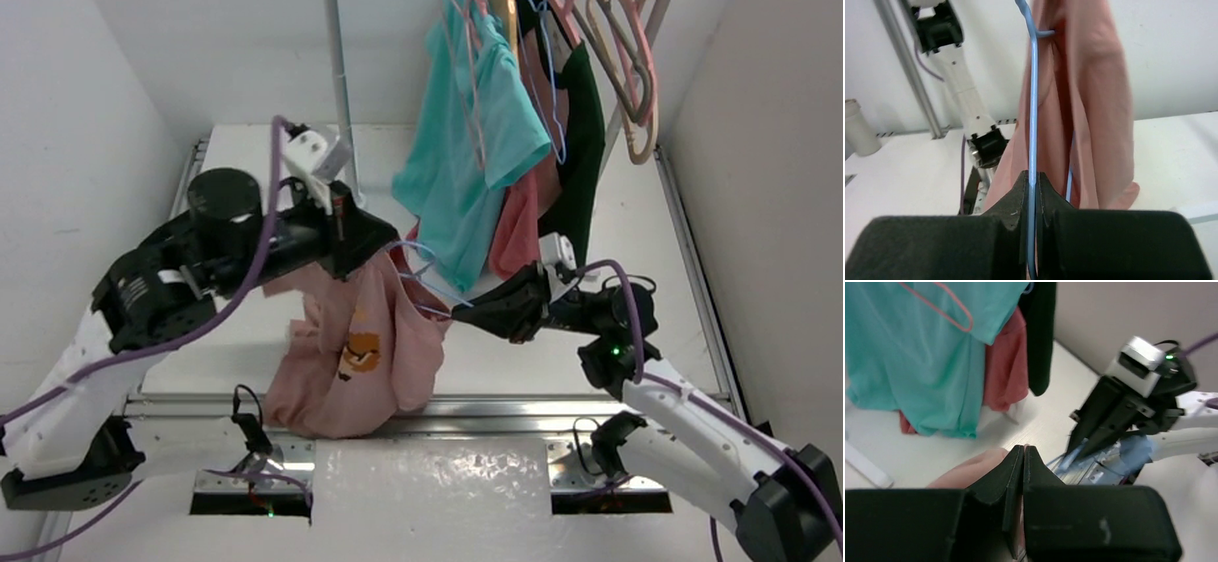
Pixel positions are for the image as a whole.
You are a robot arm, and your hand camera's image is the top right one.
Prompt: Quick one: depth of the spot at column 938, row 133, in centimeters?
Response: 83.9 centimetres

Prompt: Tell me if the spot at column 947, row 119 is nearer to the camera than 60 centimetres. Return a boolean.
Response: False

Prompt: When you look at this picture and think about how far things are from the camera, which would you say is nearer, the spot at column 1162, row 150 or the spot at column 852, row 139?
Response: The spot at column 1162, row 150

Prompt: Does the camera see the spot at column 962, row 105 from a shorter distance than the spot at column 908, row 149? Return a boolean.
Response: True

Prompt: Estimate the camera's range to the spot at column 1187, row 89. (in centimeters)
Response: 84.0 centimetres

